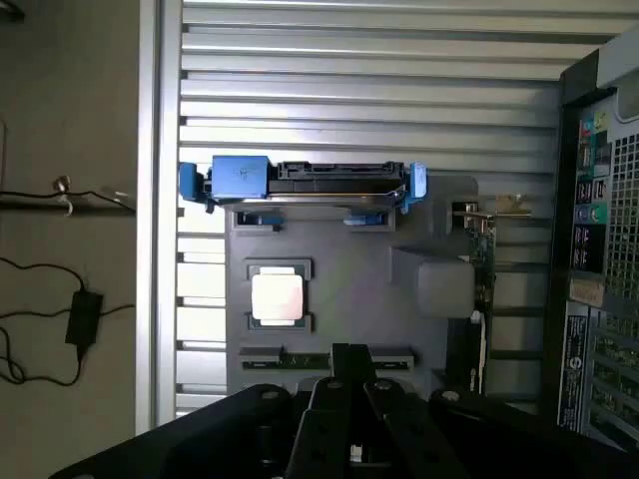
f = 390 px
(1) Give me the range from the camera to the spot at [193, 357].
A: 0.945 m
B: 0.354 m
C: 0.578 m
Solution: B
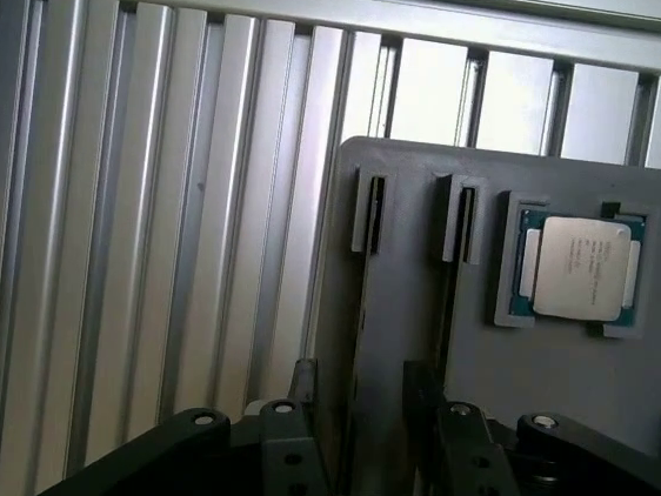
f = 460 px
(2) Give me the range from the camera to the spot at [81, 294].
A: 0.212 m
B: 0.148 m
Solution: A
